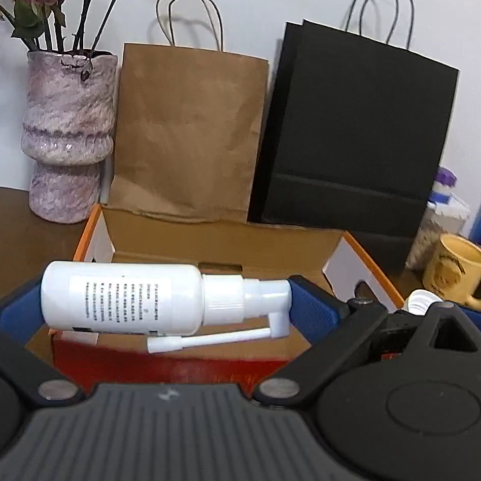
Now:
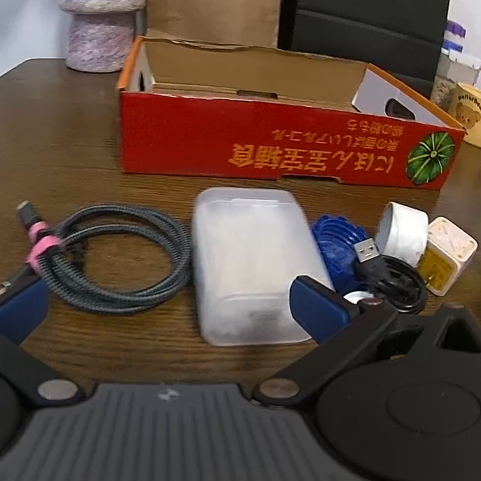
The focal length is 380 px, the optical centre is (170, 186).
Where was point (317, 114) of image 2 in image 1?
[260, 363]
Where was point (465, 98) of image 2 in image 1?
[445, 258]
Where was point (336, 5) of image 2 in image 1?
[316, 167]
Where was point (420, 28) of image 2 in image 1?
[406, 184]
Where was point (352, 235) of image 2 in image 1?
out of view
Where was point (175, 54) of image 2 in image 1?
[135, 224]
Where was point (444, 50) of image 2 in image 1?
[430, 204]
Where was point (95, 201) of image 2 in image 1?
hidden
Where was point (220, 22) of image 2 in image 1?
[190, 178]
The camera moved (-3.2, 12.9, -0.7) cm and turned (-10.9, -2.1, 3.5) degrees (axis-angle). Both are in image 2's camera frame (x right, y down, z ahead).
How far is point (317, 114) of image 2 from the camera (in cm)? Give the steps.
Same point in image 1: (260, 363)
Lens distortion: too large to triangulate
Depth: about 27.1 cm
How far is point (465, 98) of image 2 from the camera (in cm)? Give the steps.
Same point in image 1: (445, 258)
Lens distortion: too large to triangulate
Depth: about 43.7 cm
